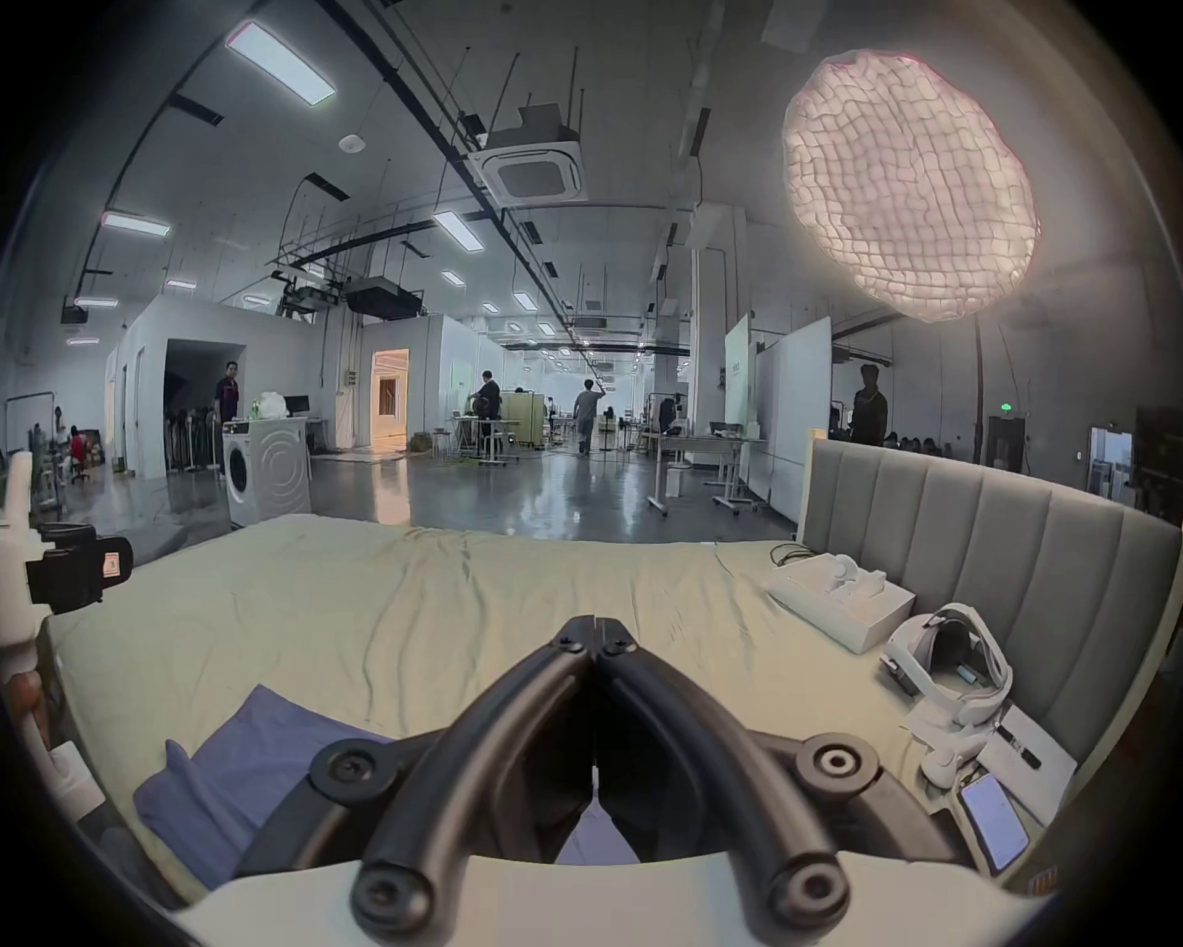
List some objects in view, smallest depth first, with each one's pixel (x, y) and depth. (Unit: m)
1. white VR controller: [848, 584]; 0.558 m
2. white box: [801, 587]; 0.626 m
3. white partition board: [792, 375]; 2.900 m
4. white folding table: [731, 498]; 3.657 m
5. white box: [675, 473]; 3.898 m
6. ceiling air conditioner: [379, 297]; 5.518 m
7. white folding table: [490, 431]; 6.020 m

